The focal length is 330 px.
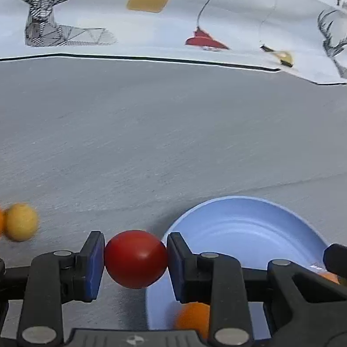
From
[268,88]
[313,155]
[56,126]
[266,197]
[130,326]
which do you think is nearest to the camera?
[130,326]

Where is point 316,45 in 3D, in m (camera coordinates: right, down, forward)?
(0.323, -0.277, 0.642)

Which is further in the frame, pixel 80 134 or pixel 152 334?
pixel 80 134

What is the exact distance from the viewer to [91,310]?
0.216 metres

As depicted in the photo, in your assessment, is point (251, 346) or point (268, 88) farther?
point (268, 88)

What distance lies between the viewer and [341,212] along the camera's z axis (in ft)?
1.214

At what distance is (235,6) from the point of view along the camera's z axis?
509 millimetres

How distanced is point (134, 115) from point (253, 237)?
0.577 feet

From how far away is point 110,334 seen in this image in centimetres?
6.2

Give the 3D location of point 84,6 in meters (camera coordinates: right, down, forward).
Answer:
(-0.124, -0.242, 0.418)

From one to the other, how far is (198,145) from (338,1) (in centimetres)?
52.6

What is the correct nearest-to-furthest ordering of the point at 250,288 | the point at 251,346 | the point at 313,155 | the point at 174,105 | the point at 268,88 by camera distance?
1. the point at 251,346
2. the point at 250,288
3. the point at 174,105
4. the point at 313,155
5. the point at 268,88

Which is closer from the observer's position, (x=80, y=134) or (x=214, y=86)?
(x=80, y=134)

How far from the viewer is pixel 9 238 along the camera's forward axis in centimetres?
22.4

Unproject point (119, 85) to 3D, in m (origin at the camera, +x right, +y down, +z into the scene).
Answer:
(-0.061, -0.102, 0.368)

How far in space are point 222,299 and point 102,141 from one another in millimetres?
256

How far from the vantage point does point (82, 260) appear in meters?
0.106

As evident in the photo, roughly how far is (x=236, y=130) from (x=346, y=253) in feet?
0.771

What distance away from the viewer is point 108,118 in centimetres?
33.3

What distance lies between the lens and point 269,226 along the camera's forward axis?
303 mm

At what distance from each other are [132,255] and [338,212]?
0.319 m

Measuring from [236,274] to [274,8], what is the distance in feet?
1.911

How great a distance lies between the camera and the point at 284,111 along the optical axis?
45.4 cm
